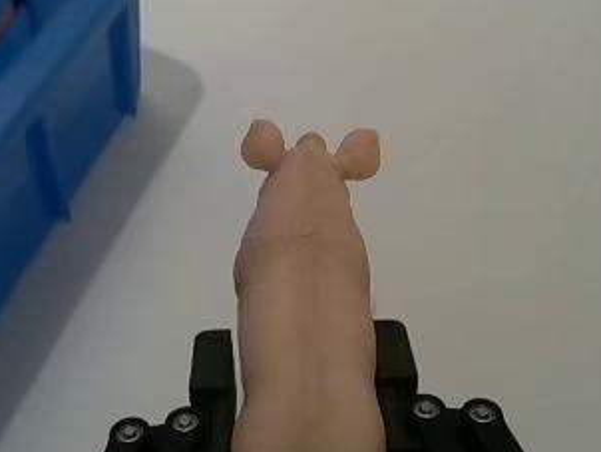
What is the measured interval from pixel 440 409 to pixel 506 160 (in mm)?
151

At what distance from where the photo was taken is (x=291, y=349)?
15.3 cm

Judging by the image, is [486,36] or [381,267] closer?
[381,267]

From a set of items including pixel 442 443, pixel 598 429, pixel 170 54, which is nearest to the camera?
pixel 442 443

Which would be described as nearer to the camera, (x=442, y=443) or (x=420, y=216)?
(x=442, y=443)

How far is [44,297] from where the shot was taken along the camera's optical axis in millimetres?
225

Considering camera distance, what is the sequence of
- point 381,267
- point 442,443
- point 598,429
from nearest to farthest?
point 442,443
point 598,429
point 381,267

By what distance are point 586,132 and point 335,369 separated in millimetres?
187

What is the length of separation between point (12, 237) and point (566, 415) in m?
0.163

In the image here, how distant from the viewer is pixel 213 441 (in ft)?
0.489

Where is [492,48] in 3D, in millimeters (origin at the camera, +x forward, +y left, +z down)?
(315, -78, -72)

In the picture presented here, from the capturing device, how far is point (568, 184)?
280 millimetres

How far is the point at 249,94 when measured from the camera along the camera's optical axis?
0.280 m

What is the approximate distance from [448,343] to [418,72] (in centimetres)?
11.4

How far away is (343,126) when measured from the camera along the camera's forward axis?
27.9 cm

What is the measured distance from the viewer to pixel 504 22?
32.4cm

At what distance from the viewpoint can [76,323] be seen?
22.3 cm

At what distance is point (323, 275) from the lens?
0.524 ft

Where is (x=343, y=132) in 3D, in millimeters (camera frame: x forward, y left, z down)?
(278, -15, -34)

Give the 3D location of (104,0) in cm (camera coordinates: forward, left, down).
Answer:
(20.2, 5.2, -6.0)

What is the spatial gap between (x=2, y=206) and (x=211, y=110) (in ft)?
0.311

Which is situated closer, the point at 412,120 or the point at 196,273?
the point at 196,273

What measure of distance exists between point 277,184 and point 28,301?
0.094 meters
